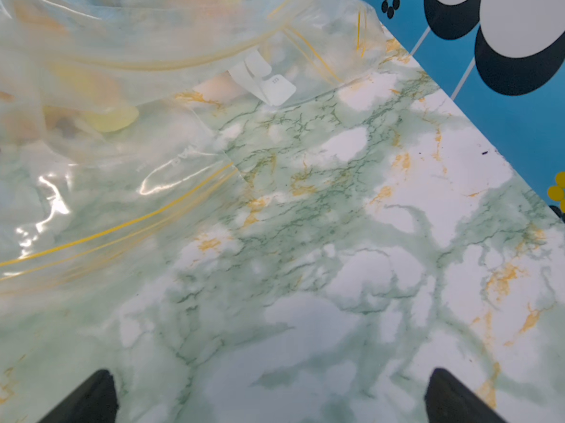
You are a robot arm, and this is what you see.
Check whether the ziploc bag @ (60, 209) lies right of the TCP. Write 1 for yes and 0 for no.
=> 0
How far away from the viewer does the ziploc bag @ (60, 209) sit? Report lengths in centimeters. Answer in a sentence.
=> The camera's distance to the ziploc bag @ (60, 209) comes out to 20.5 cm.
